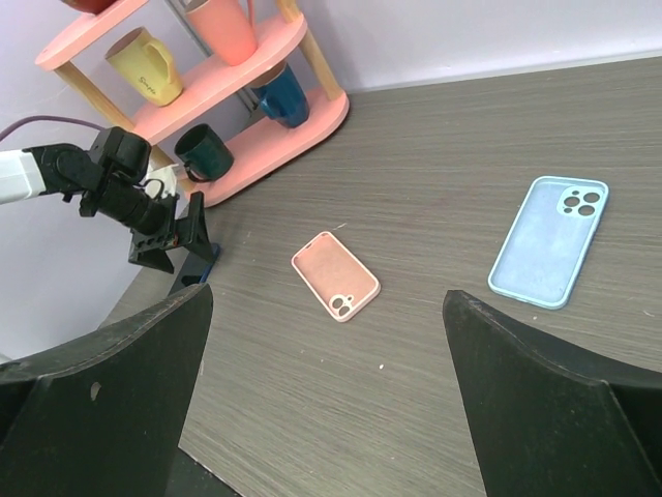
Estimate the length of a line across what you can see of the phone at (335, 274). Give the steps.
Real size ≈ 7.5 cm
Opposite edges: (314, 293), (355, 258)
Size in the image = √((355 − 314)² + (293 − 258)²) = 54 px
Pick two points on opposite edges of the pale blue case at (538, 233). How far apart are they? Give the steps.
Real size ≈ 8.3 cm
Opposite edges: (513, 223), (585, 252)
Size in the image = √((585 − 513)² + (252 − 223)²) = 78 px
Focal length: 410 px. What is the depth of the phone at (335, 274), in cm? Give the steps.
Depth = focal length × real size / size in the image = 410 × 7.5 / 54 = 56.9 cm
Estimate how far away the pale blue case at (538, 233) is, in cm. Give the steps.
Depth = focal length × real size / size in the image = 410 × 8.3 / 78 = 43.6 cm
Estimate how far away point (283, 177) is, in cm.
76.9
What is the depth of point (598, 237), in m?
0.434
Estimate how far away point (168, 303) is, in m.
0.119
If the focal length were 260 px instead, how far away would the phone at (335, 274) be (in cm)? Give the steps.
Depth = focal length × real size / size in the image = 260 × 7.5 / 54 = 36.1 cm
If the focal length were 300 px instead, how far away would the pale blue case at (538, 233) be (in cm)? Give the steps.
Depth = focal length × real size / size in the image = 300 × 8.3 / 78 = 31.9 cm
